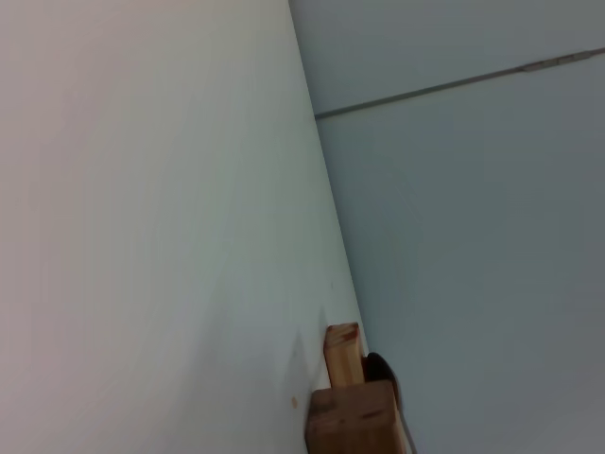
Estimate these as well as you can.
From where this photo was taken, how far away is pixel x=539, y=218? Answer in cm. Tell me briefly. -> The z-distance from the camera to pixel x=539, y=218 is 48.2 centimeters.
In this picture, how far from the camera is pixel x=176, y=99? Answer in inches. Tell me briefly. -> The range from the camera to pixel x=176, y=99 is 5.1 inches.
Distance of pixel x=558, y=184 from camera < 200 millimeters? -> No.
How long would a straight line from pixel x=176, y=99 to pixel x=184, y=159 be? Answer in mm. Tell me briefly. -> The estimated distance from pixel x=184, y=159 to pixel x=176, y=99 is 14 millimeters.
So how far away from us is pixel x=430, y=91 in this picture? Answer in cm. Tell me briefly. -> The depth of pixel x=430, y=91 is 46.5 centimeters.
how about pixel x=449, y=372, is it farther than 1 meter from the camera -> No.
